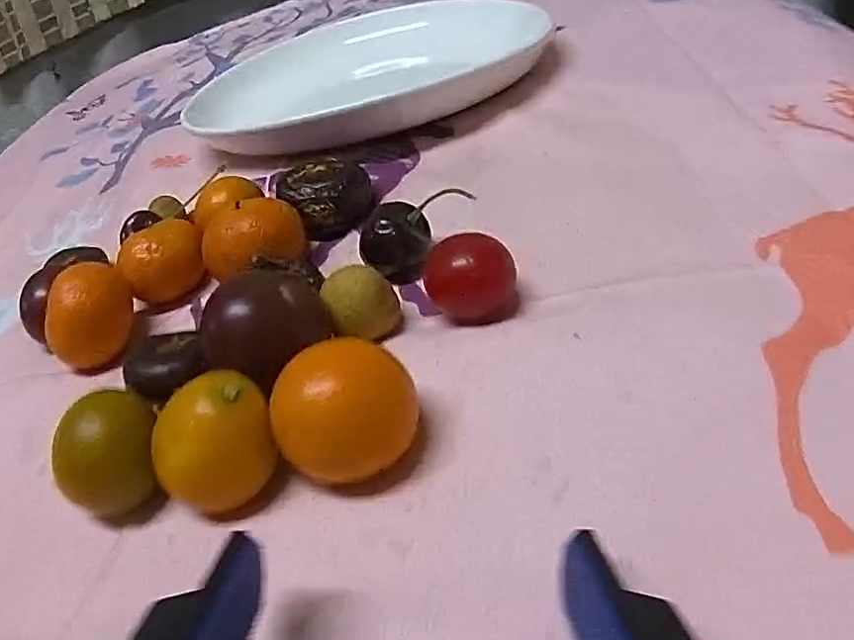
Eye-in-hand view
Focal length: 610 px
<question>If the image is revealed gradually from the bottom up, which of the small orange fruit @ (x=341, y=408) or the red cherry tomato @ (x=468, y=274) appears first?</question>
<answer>The small orange fruit</answer>
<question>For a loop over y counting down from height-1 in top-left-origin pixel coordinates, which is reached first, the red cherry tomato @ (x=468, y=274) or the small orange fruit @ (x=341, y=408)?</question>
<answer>The small orange fruit</answer>
